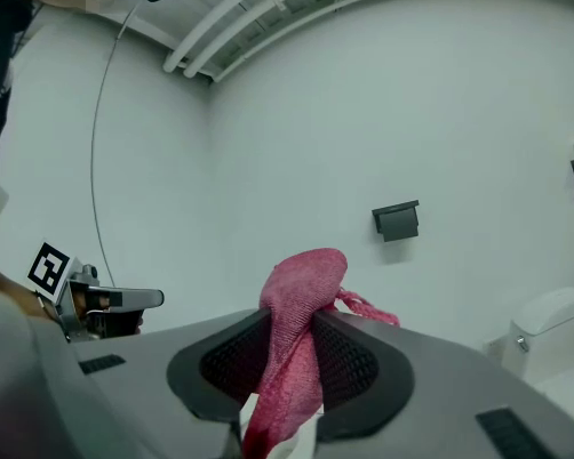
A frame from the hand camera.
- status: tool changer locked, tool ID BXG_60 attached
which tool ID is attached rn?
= BXG_60
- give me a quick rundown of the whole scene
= A gripper with dark pads is holding a reddish-pink cloth in the foreground. Behind it are plain pale walls with a small dark grey box mounted on one, and pipes run overhead. Another mechanical device with a printed marker is at the left, and a white fixture with a metal lever is at the right.
- For my depth test, please say which of the crimson woven cloth @ (291,363) and the surface at (221,212) is the farther object.
= surface at (221,212)
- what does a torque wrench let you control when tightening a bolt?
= How much torque is applied
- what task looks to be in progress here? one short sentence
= The gripper is handling a reddish-pink cloth.
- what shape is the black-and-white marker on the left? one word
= Square
